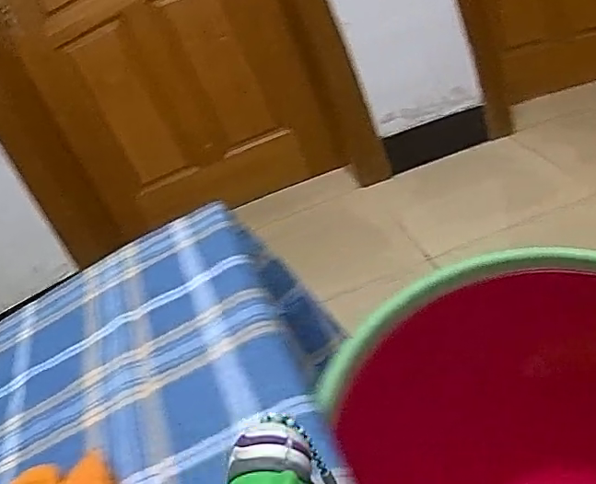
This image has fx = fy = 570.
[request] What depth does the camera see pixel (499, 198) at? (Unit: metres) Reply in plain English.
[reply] Somewhere near 1.43 m.
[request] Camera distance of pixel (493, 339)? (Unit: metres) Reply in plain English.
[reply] It's about 0.34 m away.
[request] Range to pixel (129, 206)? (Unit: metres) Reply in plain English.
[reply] It's 1.83 m away.
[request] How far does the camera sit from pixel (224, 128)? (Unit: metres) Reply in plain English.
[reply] Somewhere near 1.79 m.
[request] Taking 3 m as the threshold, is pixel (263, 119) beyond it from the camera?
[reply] no
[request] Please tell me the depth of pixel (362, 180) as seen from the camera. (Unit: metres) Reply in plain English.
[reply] 1.71 m or so.
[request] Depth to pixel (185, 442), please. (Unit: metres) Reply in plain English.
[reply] Close to 0.26 m.
